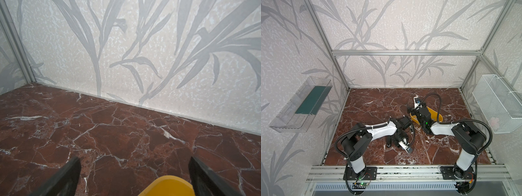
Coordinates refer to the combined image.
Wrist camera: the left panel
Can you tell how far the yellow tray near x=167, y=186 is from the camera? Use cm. roughly 19.0 centimeters
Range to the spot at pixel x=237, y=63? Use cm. roughly 32.9 centimeters
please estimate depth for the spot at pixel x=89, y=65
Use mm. roughly 481 millimeters
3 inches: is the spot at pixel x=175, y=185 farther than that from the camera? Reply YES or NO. YES
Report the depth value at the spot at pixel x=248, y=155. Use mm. roughly 298 millimeters
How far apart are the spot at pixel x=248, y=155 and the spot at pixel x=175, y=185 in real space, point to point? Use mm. roughly 276 millimeters
